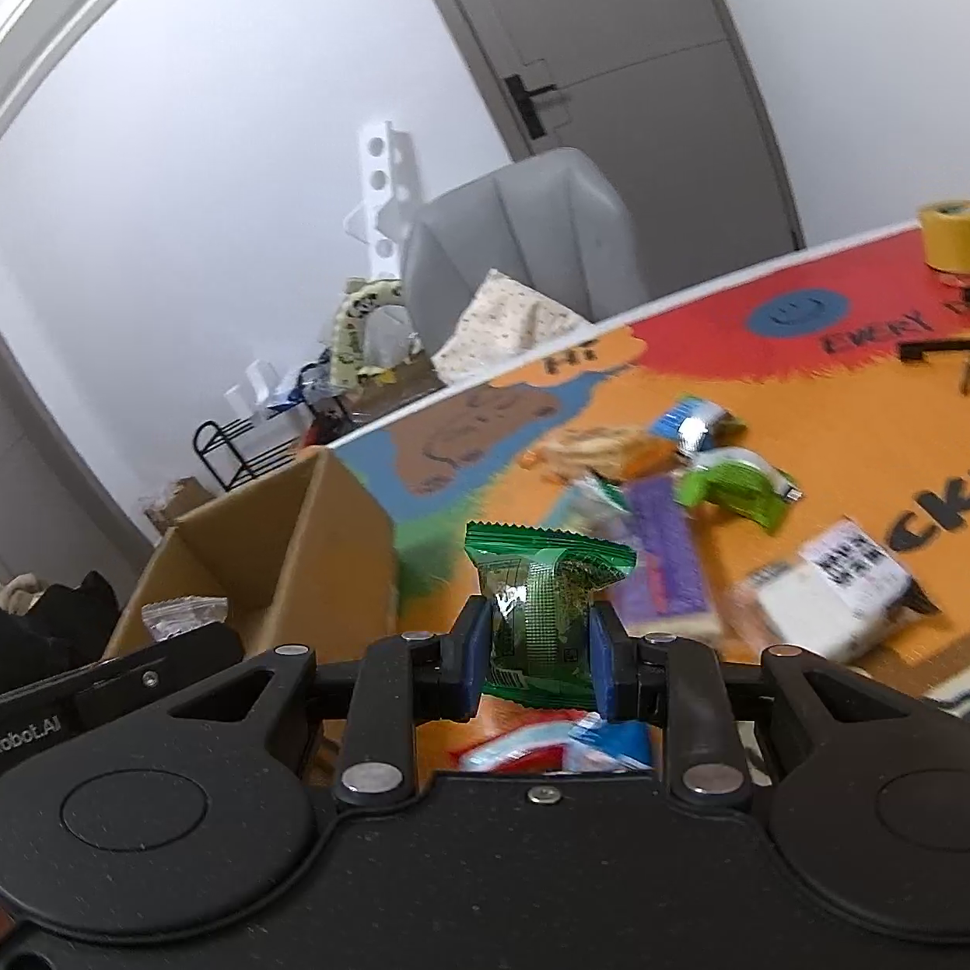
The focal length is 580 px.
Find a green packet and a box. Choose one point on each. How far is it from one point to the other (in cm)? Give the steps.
Green packet: pixel (537, 578), depth ≈ 13.9 cm
Box: pixel (295, 547), depth ≈ 27.1 cm
Difference in the image plane ≈ 12.3 cm
Depth difference = 27.1 − 13.9 = 13.2 cm
Straight-line distance = √(difference in the image plane² + depth difference²) = √(12.3² + 13.2²) = 18.0 cm
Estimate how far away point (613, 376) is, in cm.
49.5
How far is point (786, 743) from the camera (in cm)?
7.3
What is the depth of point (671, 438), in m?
0.352
